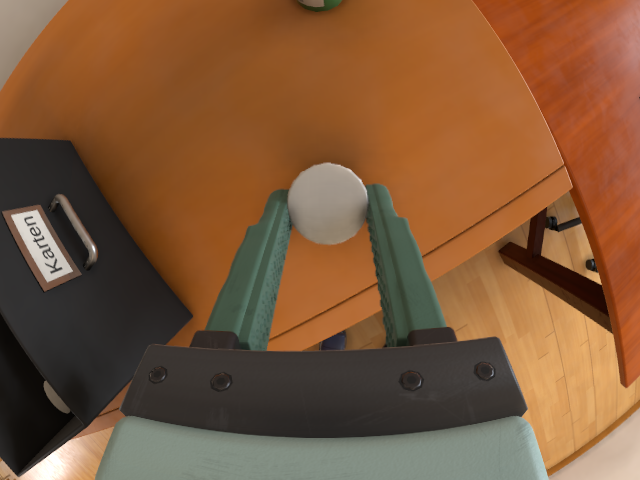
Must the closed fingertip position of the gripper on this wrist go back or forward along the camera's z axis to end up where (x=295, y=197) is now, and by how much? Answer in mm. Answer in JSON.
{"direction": "back", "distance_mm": 19}

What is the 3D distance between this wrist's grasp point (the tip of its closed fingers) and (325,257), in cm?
5.7

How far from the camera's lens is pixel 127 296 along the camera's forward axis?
0.18 meters

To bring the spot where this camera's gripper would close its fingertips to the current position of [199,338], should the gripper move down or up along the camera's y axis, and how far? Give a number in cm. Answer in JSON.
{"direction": "down", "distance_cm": 4.6}

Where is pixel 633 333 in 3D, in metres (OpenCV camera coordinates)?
(0.596, 0.178, 0.380)

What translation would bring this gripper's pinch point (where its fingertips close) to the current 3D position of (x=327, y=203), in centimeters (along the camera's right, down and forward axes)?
(-0.1, 0.4, -2.0)

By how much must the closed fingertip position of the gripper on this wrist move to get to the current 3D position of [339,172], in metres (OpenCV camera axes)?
(0.004, -0.010, -0.023)

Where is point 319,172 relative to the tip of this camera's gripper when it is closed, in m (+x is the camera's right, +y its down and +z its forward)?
(-0.005, -0.010, -0.023)

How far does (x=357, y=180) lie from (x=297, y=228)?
0.118 ft

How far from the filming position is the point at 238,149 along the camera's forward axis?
0.20 m

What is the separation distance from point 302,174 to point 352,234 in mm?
36

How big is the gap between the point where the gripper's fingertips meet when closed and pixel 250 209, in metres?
0.07

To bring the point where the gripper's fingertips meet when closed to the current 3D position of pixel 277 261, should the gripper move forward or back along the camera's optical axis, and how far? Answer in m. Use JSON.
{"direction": "back", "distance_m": 0.047}

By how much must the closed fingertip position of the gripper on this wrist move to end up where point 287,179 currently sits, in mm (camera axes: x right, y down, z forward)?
(-26, -19, 38)

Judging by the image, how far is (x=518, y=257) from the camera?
39.12 inches

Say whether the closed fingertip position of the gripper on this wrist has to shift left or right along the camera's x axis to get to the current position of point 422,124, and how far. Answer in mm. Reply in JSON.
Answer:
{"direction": "right", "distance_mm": 62}

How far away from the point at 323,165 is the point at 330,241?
3.6 cm

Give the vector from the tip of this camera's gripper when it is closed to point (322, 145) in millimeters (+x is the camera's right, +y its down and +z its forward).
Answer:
(-3, -40, 32)

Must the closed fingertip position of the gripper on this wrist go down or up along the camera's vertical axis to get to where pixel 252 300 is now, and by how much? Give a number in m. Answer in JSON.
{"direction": "down", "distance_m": 0.039}

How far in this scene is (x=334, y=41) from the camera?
0.603ft
